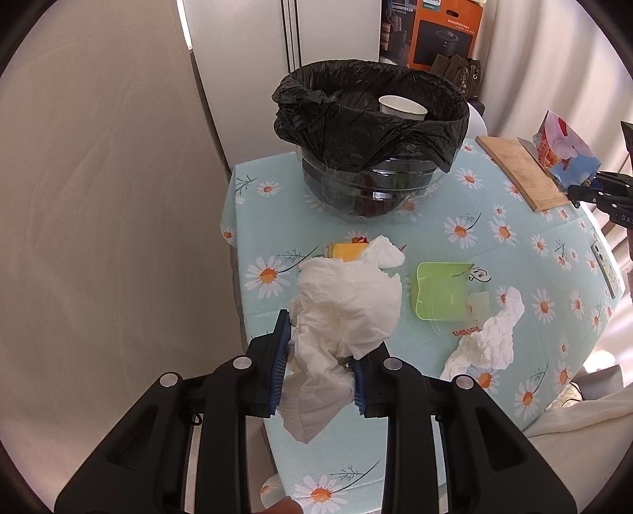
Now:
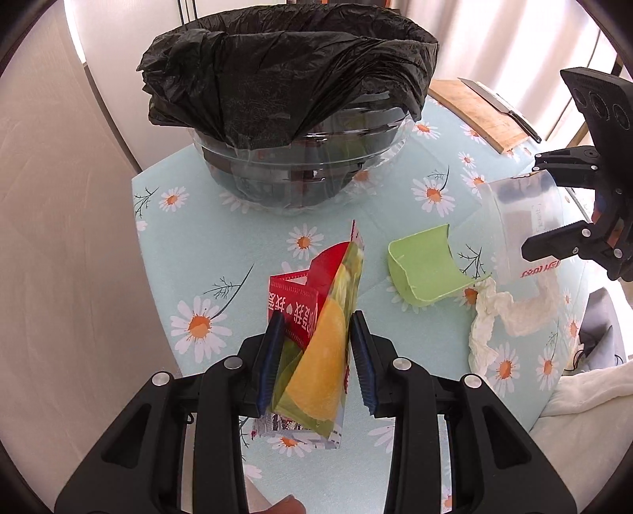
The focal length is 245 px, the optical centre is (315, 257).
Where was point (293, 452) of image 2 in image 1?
hidden
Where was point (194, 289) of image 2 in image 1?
[271, 251]
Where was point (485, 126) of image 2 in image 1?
[525, 185]
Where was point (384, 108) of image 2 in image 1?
[418, 161]
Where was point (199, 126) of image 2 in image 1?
[309, 148]
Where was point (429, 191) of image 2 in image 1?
[457, 228]
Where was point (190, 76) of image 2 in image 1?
[310, 119]
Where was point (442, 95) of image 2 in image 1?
[495, 153]
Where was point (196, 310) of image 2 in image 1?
[269, 265]
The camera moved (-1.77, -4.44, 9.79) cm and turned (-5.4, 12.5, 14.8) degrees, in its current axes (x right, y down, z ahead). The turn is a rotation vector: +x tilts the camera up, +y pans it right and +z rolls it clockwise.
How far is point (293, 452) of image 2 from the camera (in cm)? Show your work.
Match in image 1: hidden, so can't triangulate
Estimated depth ≈ 15.8 cm
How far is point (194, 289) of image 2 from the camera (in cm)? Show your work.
Match in image 1: (271, 251)
Lens distortion: too large to triangulate
Estimated depth ≈ 21.5 cm
